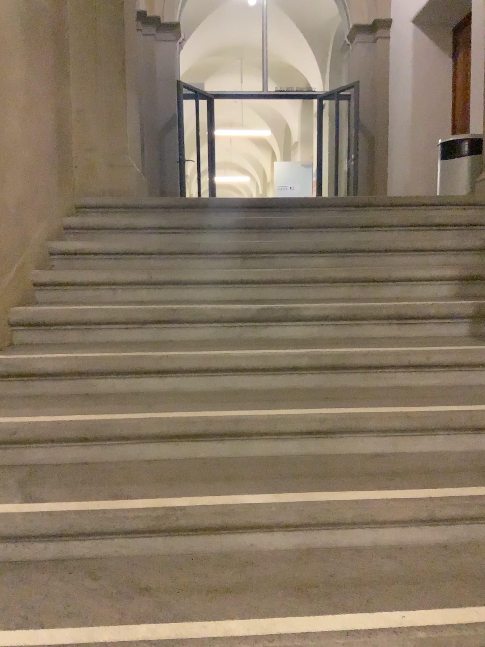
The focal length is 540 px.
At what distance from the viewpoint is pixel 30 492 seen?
1580 millimetres

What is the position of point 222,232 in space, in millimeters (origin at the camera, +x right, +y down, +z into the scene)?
(-112, -488, 3141)

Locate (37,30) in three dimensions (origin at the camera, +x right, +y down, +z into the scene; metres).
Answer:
(-1.03, -1.45, 2.74)

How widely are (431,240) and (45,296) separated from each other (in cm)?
209

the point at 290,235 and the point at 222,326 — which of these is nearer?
the point at 222,326

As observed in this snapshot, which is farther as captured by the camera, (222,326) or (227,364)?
(222,326)

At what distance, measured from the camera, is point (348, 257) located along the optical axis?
9.56 ft

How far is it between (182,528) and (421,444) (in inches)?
32.7

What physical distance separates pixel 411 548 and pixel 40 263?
82.8 inches

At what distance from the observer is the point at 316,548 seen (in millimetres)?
1505

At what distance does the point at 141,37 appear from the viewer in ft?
12.8

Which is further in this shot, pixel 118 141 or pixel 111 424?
pixel 118 141

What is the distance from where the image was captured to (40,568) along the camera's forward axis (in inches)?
56.4

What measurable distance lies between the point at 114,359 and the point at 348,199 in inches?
80.8

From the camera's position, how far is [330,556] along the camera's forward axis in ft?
4.84

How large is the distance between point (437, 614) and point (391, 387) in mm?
891

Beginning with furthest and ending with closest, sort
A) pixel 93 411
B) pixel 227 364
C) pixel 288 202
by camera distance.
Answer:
1. pixel 288 202
2. pixel 227 364
3. pixel 93 411

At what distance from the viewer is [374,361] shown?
2.16 m

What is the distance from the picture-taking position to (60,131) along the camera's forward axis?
3.12 m

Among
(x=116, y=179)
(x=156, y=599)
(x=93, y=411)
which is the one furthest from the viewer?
(x=116, y=179)

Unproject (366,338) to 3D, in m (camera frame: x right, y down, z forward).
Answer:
(0.53, 0.10, 2.30)

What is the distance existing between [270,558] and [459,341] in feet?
4.12

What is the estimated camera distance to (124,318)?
7.82 feet
